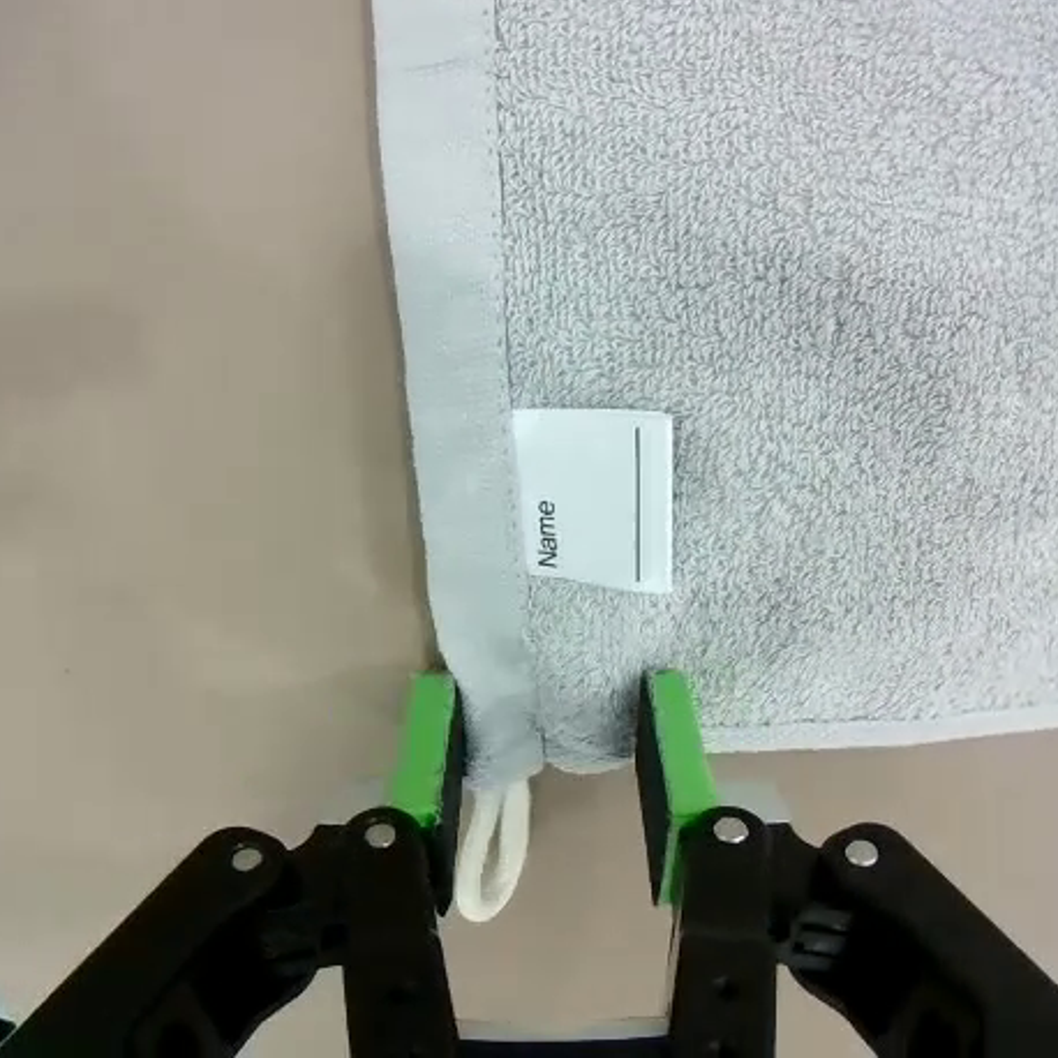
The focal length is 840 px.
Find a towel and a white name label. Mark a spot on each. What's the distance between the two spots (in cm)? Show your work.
Towel: at (541, 724), depth ≈ 16.1 cm
White name label: at (592, 502), depth ≈ 14.5 cm
Offset in the image plane ≈ 4.4 cm
Depth offset = 16.1 - 14.5 = 1.6 cm
Distance = sqrt(offset in the image plane^2 + depth offset^2) = sqrt(4.4^2 + 1.6^2) = 4.7 cm
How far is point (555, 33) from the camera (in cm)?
11.4
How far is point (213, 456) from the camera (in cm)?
14.2
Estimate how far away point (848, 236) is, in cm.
12.6
